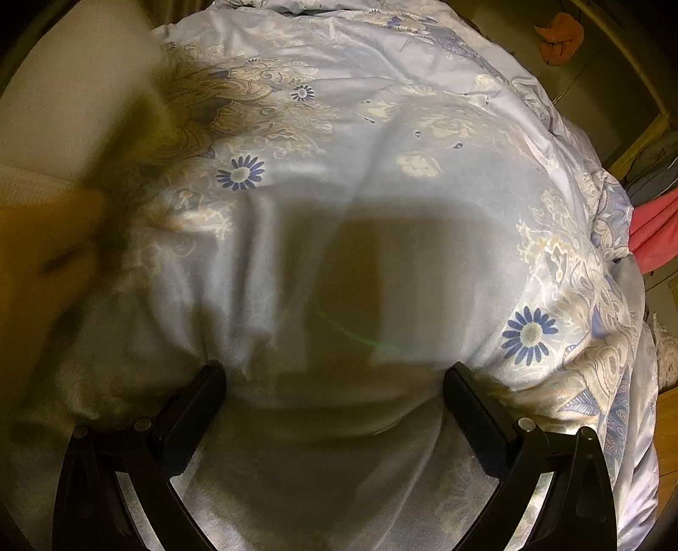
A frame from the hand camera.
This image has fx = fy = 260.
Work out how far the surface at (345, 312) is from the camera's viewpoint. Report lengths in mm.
95

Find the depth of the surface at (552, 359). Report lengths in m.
0.080

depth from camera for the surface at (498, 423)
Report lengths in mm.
61

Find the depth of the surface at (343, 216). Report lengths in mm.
111

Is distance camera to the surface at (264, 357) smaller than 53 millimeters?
No.

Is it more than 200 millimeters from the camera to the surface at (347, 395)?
No.

